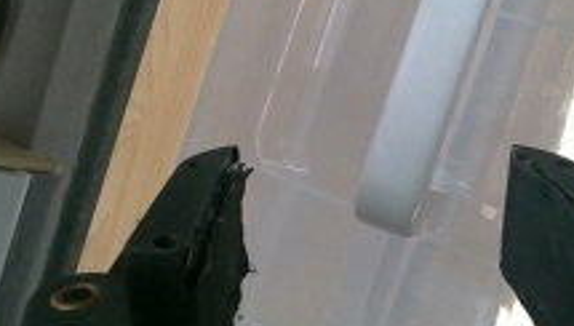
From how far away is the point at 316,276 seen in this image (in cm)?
37.4

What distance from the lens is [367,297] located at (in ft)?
1.16

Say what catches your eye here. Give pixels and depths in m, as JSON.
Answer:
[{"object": "white handle", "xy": [436, 38], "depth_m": 0.109}]

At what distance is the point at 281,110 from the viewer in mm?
406

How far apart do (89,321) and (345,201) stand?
1.012ft

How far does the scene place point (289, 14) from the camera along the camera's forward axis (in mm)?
414

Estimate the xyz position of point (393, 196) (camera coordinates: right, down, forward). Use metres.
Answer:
(0.021, 0.007, 0.113)

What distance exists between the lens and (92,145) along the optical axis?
4.789 feet

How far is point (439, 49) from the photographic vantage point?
109 millimetres

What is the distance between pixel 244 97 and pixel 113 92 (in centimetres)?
109.3

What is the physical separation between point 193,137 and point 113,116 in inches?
41.11

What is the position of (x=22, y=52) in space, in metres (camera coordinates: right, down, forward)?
(-0.753, -0.317, 1.685)

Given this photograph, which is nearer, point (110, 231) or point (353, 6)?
point (353, 6)

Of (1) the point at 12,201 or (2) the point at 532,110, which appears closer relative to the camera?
(2) the point at 532,110

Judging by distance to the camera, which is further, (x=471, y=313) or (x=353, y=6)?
(x=353, y=6)

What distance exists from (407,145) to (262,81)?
1.042 ft

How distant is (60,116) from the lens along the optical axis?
60.91 inches

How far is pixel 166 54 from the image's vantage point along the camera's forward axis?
47.8cm
